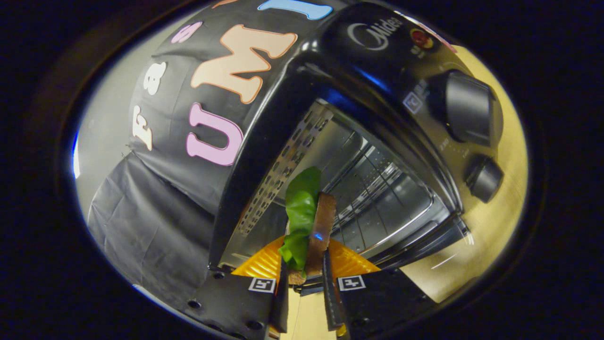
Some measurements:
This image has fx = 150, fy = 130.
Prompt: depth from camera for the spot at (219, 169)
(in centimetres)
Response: 65.3 centimeters

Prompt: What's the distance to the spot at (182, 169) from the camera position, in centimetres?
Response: 65.2 centimeters

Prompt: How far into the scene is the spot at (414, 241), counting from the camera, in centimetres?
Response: 12.1 centimeters

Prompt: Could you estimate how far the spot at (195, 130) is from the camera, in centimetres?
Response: 52.0 centimeters

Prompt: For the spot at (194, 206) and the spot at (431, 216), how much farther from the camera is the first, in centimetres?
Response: 62.6 centimeters

